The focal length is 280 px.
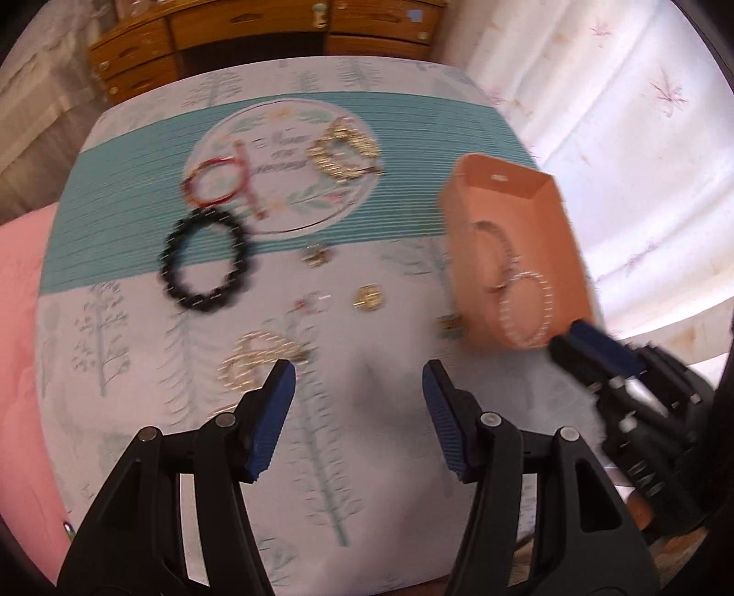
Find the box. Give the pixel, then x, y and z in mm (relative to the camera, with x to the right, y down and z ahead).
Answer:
[528,220], at (186, -74, 265)

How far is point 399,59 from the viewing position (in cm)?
36.1

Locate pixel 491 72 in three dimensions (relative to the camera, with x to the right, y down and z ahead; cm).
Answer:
(31.5, -51.7, 47.3)

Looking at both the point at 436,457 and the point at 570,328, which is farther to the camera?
the point at 436,457

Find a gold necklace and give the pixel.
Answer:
[342,151]

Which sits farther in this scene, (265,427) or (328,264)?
(328,264)

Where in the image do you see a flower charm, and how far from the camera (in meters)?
(317,255), 0.221 meters

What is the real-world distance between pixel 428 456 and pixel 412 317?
11.0 cm

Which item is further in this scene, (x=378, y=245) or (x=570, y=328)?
(x=378, y=245)

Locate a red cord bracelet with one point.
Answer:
(202,197)

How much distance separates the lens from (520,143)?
323mm

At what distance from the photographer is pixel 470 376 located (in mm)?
205

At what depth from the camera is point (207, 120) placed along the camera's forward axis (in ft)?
0.860

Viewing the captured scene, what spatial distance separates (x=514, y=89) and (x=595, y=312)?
1.641 ft

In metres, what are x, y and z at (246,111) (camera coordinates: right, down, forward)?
(-0.137, -0.213, 0.272)

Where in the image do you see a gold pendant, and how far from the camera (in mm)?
[368,297], 213 mm

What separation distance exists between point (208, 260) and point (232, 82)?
292 mm

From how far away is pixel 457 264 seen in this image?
223mm

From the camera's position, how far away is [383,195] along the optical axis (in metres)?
0.250

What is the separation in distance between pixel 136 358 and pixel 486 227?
0.335m

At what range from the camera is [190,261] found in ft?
0.674

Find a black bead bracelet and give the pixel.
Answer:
(202, 298)

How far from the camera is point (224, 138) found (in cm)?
25.4
